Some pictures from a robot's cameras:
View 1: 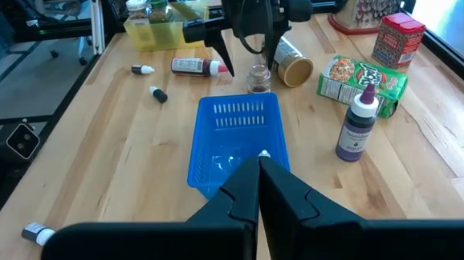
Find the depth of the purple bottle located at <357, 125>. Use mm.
304
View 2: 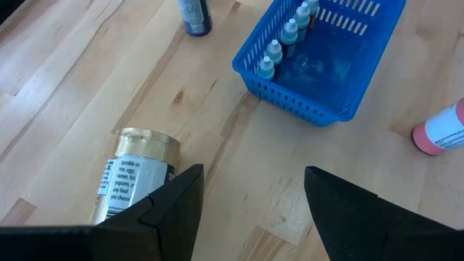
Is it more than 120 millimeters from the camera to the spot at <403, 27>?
Yes
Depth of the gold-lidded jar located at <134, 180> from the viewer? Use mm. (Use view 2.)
190
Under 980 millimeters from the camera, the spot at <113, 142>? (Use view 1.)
Yes
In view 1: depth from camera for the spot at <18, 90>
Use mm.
2137
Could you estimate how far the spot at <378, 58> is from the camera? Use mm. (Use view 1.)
505
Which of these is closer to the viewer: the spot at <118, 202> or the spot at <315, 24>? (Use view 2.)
spot at <118, 202>
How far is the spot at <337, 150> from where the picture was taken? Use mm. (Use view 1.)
358
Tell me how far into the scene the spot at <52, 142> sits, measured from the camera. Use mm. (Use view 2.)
267
